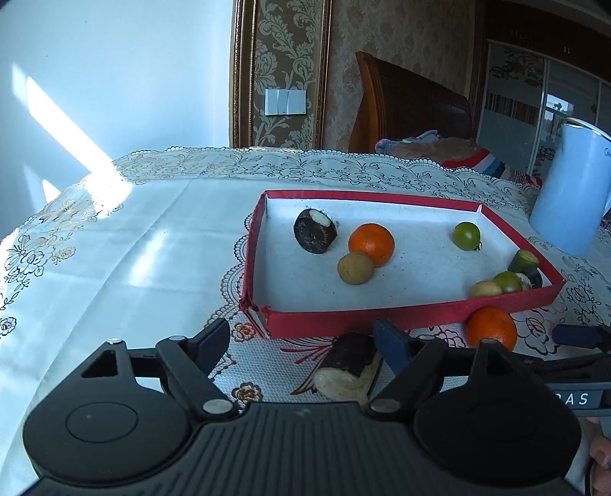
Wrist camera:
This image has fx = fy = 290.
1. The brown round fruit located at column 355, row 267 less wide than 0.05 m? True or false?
True.
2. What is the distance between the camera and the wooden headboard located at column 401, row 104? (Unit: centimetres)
Roughly 124.1 cm from the viewpoint.
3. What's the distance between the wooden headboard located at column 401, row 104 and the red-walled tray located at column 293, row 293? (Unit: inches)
I get 54.3 in.
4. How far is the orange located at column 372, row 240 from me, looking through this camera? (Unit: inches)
It's 10.0 in away.
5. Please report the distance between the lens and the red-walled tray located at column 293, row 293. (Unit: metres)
Estimated at 0.231 m.
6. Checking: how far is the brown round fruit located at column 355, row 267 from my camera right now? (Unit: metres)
It's 0.233 m away.
